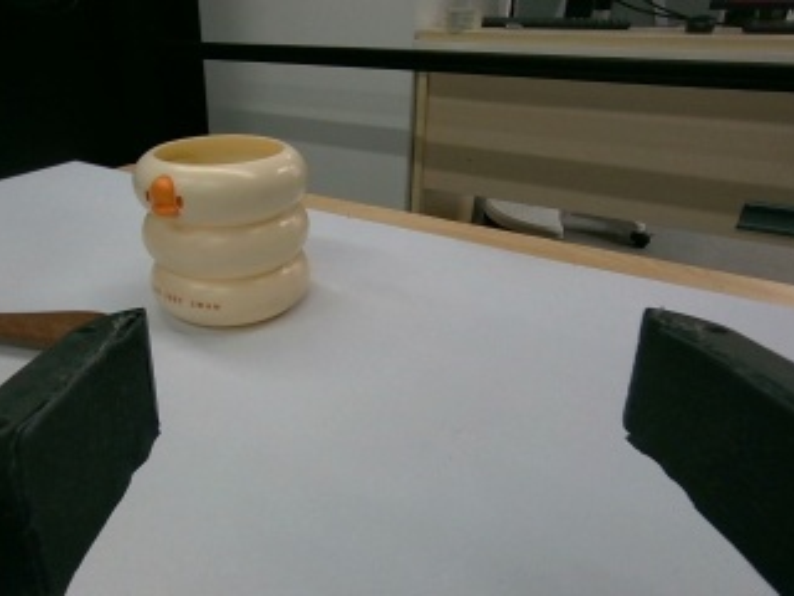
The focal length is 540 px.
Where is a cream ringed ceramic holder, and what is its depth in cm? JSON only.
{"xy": [219, 182], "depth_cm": 28.6}
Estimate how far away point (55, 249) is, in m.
0.438
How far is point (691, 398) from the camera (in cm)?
8.4
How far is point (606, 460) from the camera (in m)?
0.233
